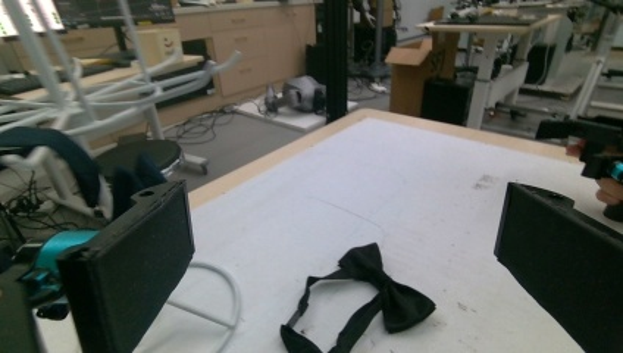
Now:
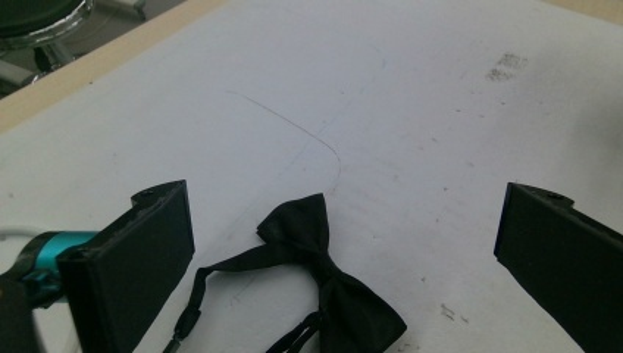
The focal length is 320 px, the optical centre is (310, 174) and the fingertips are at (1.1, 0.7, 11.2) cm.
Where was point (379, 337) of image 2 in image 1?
[420, 311]
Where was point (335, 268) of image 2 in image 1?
[389, 276]
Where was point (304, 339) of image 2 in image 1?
[373, 313]
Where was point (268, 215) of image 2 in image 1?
[343, 255]
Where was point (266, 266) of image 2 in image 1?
[346, 278]
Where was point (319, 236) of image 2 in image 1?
[377, 262]
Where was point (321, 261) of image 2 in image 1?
[380, 273]
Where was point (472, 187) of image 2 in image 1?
[469, 243]
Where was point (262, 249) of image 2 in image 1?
[342, 271]
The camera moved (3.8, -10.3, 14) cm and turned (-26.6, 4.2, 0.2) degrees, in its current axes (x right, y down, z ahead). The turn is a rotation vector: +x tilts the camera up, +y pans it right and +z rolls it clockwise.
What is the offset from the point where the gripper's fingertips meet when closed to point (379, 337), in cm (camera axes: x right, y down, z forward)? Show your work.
Same point in image 1: (420, 311)
Lens distortion: small
Corrected for the turn = (420, 311) rotated by (26.6, -4.2, -0.2) degrees = (387, 153)
Shift in y = 153 - 337 = -184 px
Pixels from centre = 153 - 174 = -21 px
Depth = (focal length * move down - pixels from centre * move ahead) / shift = (320 * (-10.3) - (-21) * 14) / (-184) = (-3296 - (-294)) / (-184) = -3002 / (-184) = 16.3 cm
Right of the camera = (x - centre x) * depth / focal length = (379 - 310) * 16.3 / 320 = 3.5 cm
Down from the camera = (y - centre y) * depth / focal length = (337 - 174) * 16.3 / 320 = 8.3 cm
Offset = (right, down, depth) - fingertips = (3.5, 8.3, 16.3) - (1.1, 0.7, 11.2) = (2.4, 7.6, 5.1) cm
Would the fingertips close on that exact spot? no
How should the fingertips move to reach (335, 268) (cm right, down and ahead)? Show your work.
Same point in image 1: (389, 276)
Lens distortion: small
Corrected for the turn = (389, 276) rotated by (26.6, -4.2, -0.2) degrees = (362, 123)
Shift in y = 123 - 268 = -145 px
Pixels from centre = 123 - 174 = -51 px
Depth = (focal length * move down - pixels from centre * move ahead) / shift = (320 * (-10.3) - (-51) * 14) / (-145) = (-3296 - (-714)) / (-145) = -2582 / (-145) = 17.8 cm
Right of the camera = (x - centre x) * depth / focal length = (335 - 310) * 17.8 / 320 = 1.4 cm
Down from the camera = (y - centre y) * depth / focal length = (268 - 174) * 17.8 / 320 = 5.2 cm
Offset = (right, down, depth) - fingertips = (1.4, 5.2, 17.8) - (1.1, 0.7, 11.2) = (0.3, 4.5, 6.6) cm
Would the fingertips close on that exact spot? no
